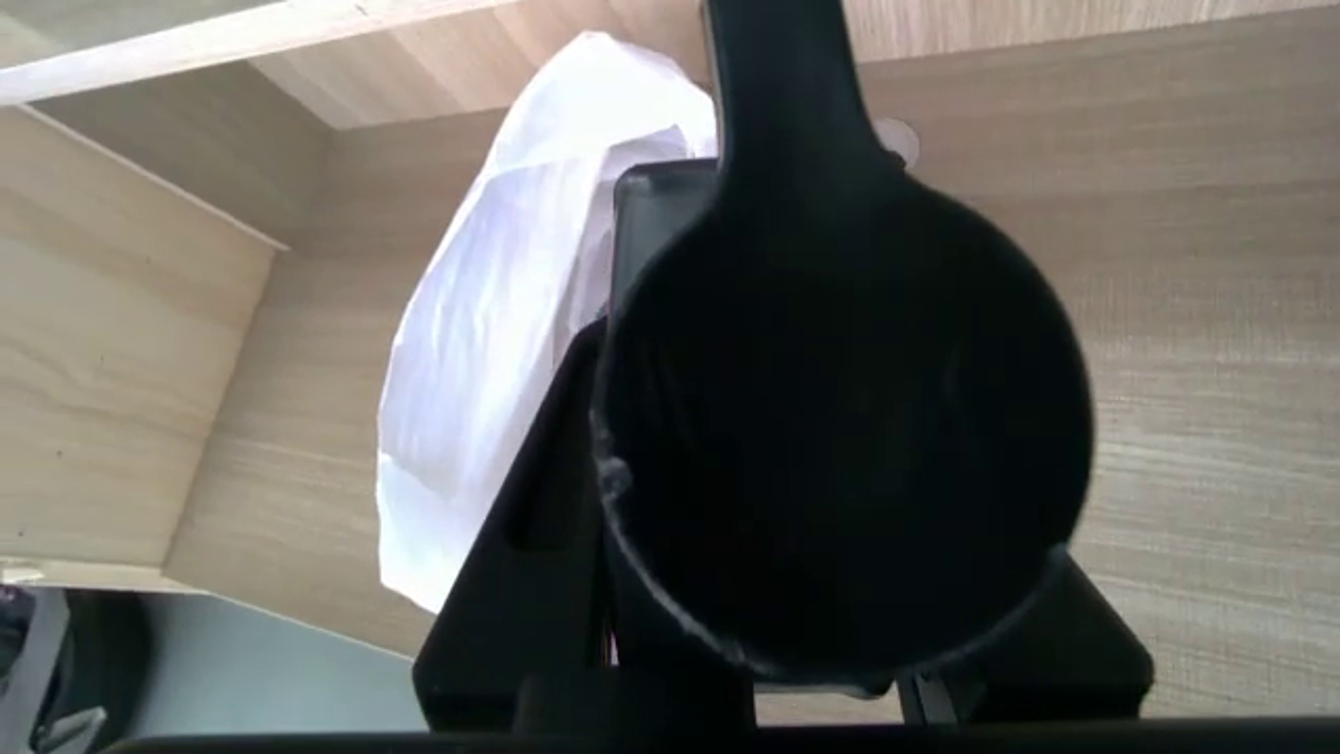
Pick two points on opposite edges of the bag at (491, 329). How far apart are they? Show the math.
Physical size ~ 32.9 cm
Opposite edges: (379, 515), (658, 55)
Size in the image = sqrt((658 - 379)**2 + (515 - 55)**2) = 538 px
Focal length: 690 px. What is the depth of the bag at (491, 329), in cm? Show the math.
Depth = focal length * physical size / size in the image = 690 * 32.9 / 538 = 42.2 cm
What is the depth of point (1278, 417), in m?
0.34
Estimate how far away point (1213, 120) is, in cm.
40.2
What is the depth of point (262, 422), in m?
0.62
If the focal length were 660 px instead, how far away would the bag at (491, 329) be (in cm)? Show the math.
Depth = focal length * physical size / size in the image = 660 * 32.9 / 538 = 40.4 cm
